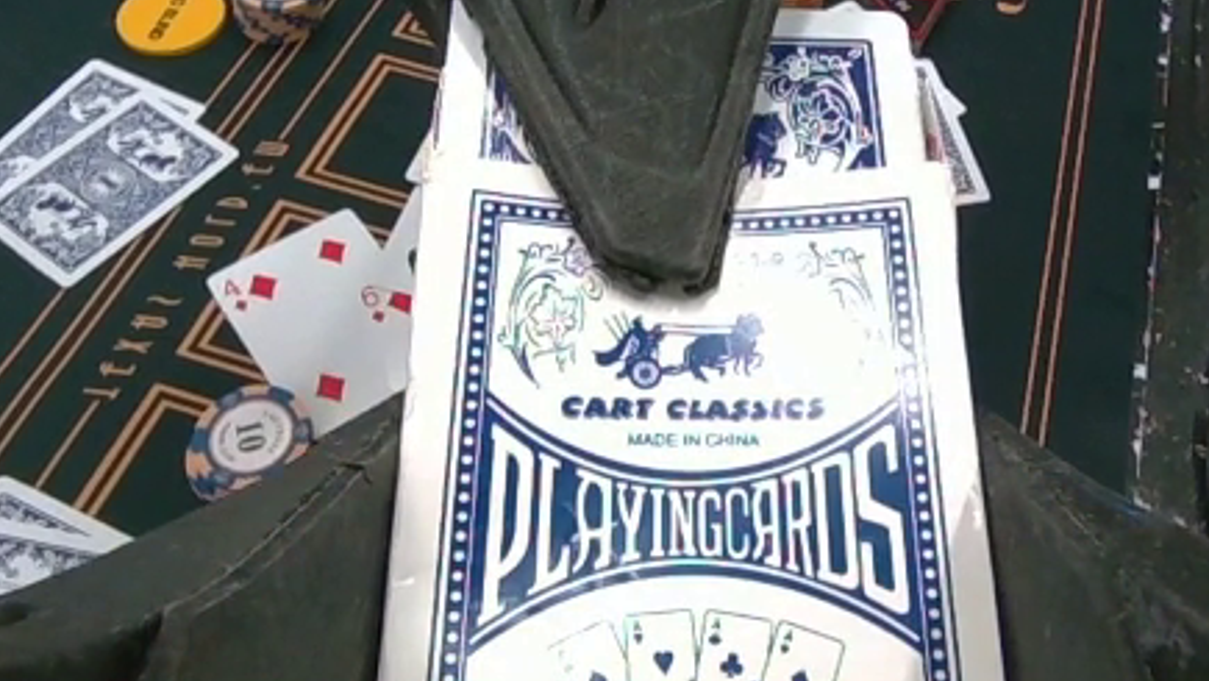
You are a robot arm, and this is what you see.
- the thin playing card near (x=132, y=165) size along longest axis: 9 cm.
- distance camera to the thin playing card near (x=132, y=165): 45 cm.
